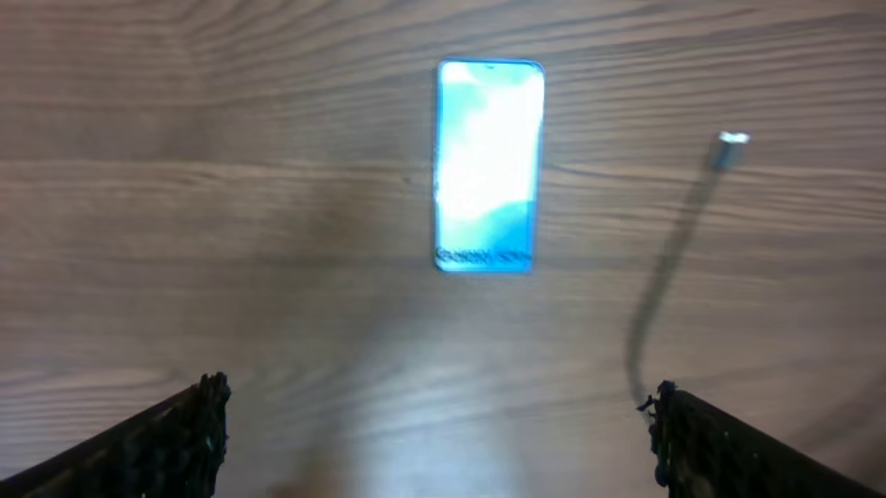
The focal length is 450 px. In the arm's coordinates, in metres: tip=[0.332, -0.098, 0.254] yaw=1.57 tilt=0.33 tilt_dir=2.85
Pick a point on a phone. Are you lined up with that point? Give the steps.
Phone: at (490, 90)
Spot straight below the gripper: (411, 248)
Offset right in the picture ≈ 0.058 m
Offset up in the picture ≈ 0.117 m
Picture right, in the arm's axes = (cos(yaw), sin(yaw)) = (cos(1.57), sin(1.57)) = (0.001, 1.000)
Picture up, in the arm's axes = (-sin(yaw), cos(yaw)) = (-1.000, 0.001)
Move = offset right × picture right + offset up × picture up = 0.058 × (0.001, 1.000) + 0.117 × (-1.000, 0.001) = (-0.117, 0.058) m
Target = tip + move = (0.332, -0.098) + (-0.117, 0.058) = (0.215, -0.040) m
Length of the move = √((-0.117)² + 0.058²) = 0.131 m
Lined up (within 0.02 m)? 0.131 ≥ 0.02, so no
